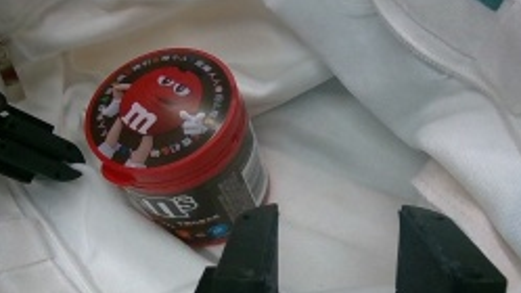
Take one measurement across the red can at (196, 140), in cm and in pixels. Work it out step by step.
True span ≈ 5.9 cm
Edge pixels: (111, 181), (247, 117)
Span in the image = √((247 − 111)² + (181 − 117)²) = 150 px
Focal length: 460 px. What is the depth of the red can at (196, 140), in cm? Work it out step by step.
Distance from the camera = focal length × true span ÷ span in the image = 460 × 5.9 ÷ 150 = 18.1 cm
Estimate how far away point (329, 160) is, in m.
0.25
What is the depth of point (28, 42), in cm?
24.2
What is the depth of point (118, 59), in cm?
27.8
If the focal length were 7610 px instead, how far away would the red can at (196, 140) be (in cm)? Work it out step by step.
Distance from the camera = focal length × true span ÷ span in the image = 7610 × 5.9 ÷ 150 = 299.3 cm
